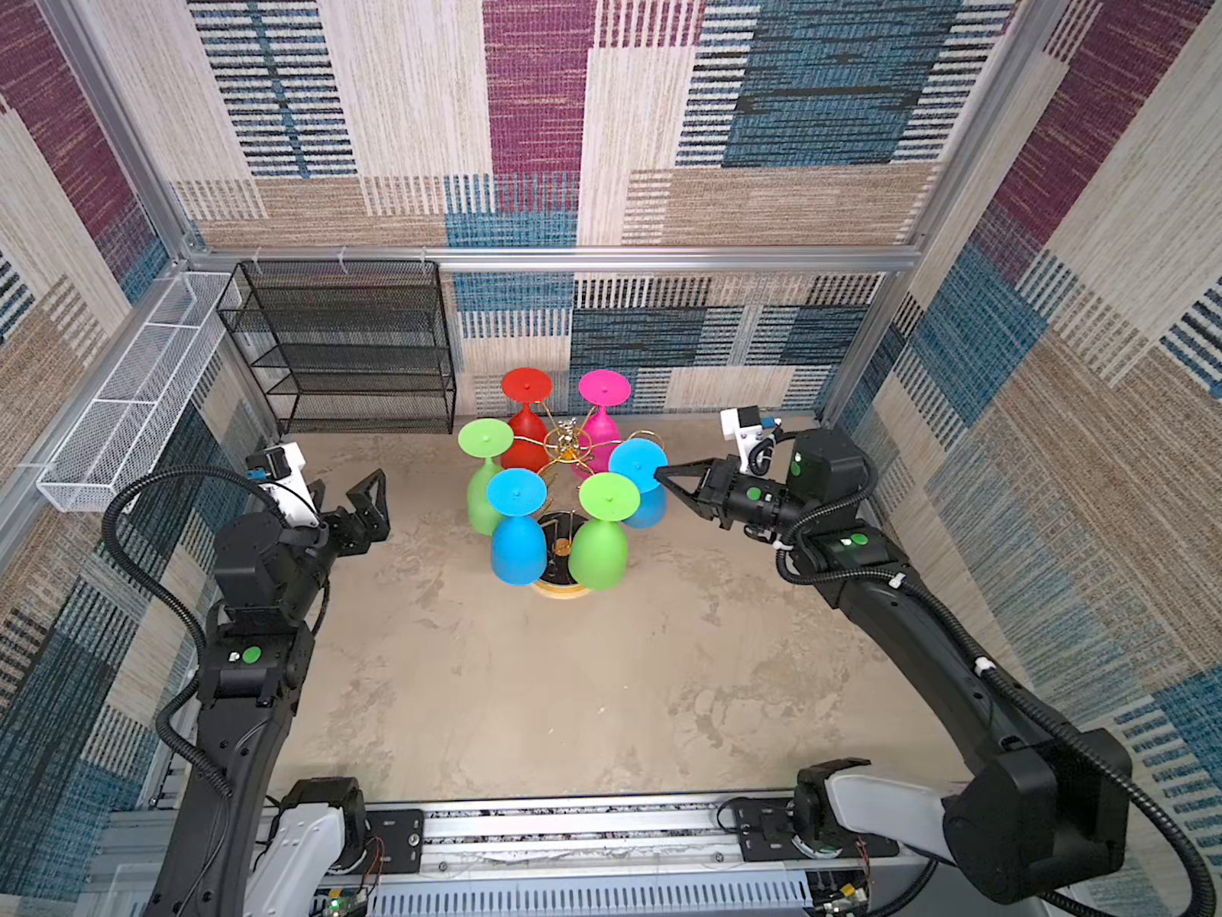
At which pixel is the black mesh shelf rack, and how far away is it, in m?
(349, 347), 1.130 m
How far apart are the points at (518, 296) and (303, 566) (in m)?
0.65
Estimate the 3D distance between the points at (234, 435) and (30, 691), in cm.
56.0
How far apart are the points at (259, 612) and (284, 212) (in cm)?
67.3
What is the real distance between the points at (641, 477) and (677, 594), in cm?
32.9
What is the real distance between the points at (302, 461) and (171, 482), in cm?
45.2
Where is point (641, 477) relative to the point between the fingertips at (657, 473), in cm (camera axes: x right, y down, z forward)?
-2.1, 0.5, -0.3
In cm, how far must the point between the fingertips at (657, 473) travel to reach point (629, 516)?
8.3
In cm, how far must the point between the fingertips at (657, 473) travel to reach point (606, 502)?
8.4
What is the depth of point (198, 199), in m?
0.89
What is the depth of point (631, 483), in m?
0.73
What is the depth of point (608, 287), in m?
1.03
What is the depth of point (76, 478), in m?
0.69
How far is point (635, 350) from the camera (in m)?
1.14
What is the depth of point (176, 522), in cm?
93.0
